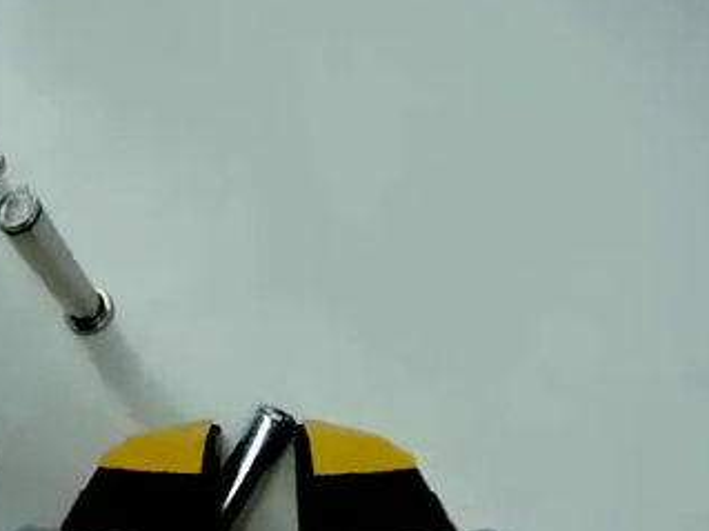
Please tell me the depth of the spot at pixel [36, 136] as seen from the camera. Tell me briefly. Answer: Close to 16.5 cm.
Relative to the camera, is the spot at pixel [345, 452] nearer than the spot at pixel [201, 309]? True or false? Answer: true
So how far is the metal pin located at [267, 438] from the spot at pixel [450, 32]? Tell me briefly. Answer: 23.6 cm or so.
Please estimate how far the spot at pixel [483, 447] lies from the spot at pixel [376, 432]. Tell me briefly. Answer: Roughly 3.4 cm.
